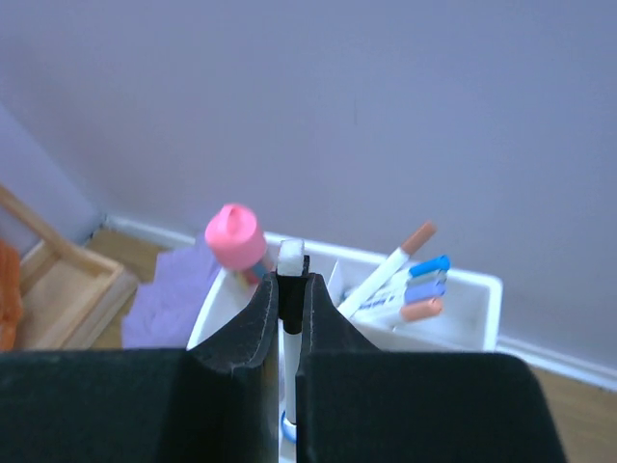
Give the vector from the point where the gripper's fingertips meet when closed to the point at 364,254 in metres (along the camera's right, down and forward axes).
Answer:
(0.053, -0.002, 0.183)

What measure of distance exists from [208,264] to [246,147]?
26.9cm

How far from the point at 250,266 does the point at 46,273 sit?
0.664 metres

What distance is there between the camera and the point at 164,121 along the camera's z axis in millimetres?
498

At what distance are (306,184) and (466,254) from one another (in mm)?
206

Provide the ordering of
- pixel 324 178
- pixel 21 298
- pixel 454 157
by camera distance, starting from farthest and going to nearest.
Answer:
pixel 21 298, pixel 324 178, pixel 454 157

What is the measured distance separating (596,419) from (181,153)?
24.64 inches

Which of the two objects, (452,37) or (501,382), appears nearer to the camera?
(501,382)

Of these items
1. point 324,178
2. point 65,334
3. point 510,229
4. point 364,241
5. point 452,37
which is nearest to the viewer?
point 452,37

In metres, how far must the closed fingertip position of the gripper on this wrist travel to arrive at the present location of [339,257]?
0.189

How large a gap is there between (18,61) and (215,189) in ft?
1.093

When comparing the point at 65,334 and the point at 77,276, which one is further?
the point at 77,276

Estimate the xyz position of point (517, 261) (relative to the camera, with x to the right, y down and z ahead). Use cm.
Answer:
(22.5, 3.1, 41.0)

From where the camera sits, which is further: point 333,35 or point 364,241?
point 364,241

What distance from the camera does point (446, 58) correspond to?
284 millimetres

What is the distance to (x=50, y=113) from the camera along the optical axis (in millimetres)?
613

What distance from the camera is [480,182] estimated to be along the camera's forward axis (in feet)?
1.163

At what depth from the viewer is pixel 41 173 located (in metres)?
0.737

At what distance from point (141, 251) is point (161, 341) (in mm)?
257

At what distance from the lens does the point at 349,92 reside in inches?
13.48

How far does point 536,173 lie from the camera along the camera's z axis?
322 mm

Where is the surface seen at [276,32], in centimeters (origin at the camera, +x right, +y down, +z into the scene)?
(-3.1, -17.6, 32.9)

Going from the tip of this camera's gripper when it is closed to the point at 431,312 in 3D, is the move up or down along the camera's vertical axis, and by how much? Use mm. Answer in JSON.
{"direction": "down", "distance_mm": 33}

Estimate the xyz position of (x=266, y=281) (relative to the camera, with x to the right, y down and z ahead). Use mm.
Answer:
(-16, 17, 135)

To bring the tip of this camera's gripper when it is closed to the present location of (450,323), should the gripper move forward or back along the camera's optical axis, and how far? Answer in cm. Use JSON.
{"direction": "forward", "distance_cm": 18.4}

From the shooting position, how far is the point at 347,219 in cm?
48.4

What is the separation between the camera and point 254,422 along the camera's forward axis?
3.03 inches
